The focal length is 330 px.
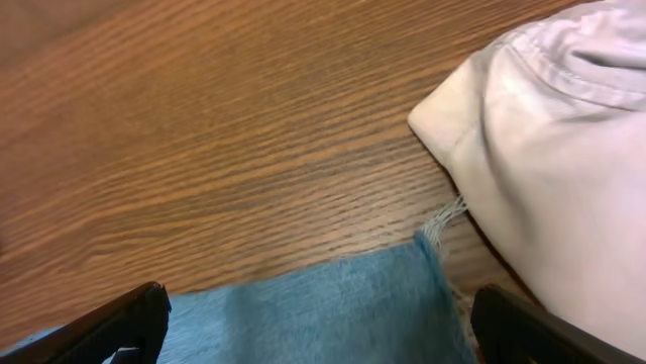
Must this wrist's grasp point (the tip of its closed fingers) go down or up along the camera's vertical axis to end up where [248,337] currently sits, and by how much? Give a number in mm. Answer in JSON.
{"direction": "down", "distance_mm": 31}

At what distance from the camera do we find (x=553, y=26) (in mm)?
132

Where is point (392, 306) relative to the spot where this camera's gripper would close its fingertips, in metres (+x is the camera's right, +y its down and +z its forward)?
(0.028, 0.014, 0.033)

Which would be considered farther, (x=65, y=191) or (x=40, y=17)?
(x=40, y=17)

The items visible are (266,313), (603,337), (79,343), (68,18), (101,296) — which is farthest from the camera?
(68,18)

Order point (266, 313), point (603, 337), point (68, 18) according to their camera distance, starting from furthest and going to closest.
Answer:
1. point (68, 18)
2. point (266, 313)
3. point (603, 337)

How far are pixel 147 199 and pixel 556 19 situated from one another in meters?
0.208

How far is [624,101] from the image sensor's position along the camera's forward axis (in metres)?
0.122

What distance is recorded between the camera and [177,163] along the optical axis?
17.4cm

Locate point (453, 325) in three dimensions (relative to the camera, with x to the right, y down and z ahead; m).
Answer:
(0.049, 0.053, 0.120)

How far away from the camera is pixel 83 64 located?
0.719ft

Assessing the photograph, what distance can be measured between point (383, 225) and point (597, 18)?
0.122 metres

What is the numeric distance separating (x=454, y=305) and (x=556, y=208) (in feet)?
0.168

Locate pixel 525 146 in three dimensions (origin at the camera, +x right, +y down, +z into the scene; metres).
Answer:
(0.079, -0.013, 0.125)

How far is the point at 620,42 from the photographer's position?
0.127m

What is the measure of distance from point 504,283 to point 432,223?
33 millimetres

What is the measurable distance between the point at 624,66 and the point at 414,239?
0.105m

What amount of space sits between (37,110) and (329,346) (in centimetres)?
23.9

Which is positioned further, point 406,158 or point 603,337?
point 406,158

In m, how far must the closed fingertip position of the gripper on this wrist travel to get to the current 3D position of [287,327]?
0.050

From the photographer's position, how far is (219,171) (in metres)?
0.166

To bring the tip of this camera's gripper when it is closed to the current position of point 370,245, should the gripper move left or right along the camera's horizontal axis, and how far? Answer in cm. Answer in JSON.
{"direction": "right", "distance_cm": 2.1}

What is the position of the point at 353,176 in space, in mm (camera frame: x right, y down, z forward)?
(15, -2, 147)

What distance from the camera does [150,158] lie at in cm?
18.0

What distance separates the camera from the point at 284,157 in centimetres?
15.9

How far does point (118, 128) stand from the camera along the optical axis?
7.60 inches

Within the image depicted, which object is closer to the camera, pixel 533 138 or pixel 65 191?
pixel 533 138
